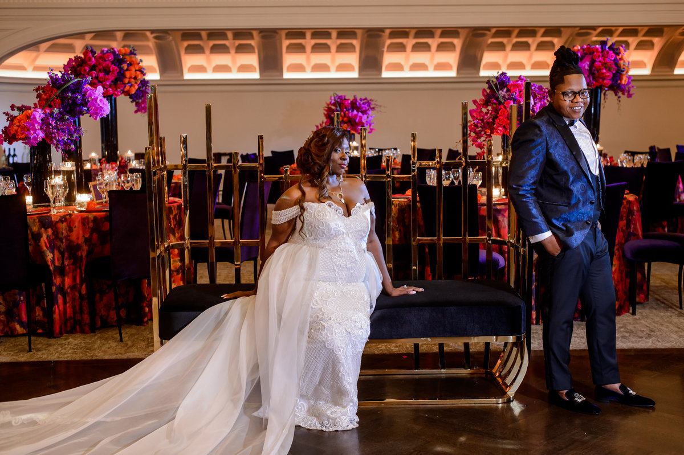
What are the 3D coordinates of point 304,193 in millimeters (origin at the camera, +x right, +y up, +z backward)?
(-192, 173, -3348)

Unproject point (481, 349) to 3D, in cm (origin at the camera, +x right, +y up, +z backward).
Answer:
(96, -84, -445)

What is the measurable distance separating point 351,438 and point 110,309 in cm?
281

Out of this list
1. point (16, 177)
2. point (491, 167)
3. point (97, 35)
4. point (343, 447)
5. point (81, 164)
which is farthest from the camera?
point (97, 35)

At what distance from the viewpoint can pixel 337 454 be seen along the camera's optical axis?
290 centimetres

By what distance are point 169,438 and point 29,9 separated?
8.51 metres

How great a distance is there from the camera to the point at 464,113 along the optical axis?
12.7 ft

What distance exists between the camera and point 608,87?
6848 mm

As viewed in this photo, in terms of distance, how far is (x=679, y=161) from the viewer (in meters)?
6.92

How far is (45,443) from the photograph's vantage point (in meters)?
2.82

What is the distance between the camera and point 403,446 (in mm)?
2973

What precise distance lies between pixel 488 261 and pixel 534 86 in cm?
187

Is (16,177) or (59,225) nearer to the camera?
(59,225)

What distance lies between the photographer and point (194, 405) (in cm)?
301

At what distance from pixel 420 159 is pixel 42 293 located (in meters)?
6.51

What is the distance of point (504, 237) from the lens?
4.87 metres

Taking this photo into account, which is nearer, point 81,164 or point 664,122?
point 81,164

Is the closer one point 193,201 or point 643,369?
point 643,369

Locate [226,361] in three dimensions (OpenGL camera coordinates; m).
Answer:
(-0.57, -0.66, -3.16)

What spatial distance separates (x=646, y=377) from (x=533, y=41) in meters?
9.58

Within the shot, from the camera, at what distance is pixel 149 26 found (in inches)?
380

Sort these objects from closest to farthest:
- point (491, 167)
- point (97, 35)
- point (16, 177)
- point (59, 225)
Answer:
point (491, 167) → point (59, 225) → point (16, 177) → point (97, 35)

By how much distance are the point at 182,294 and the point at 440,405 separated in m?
1.51
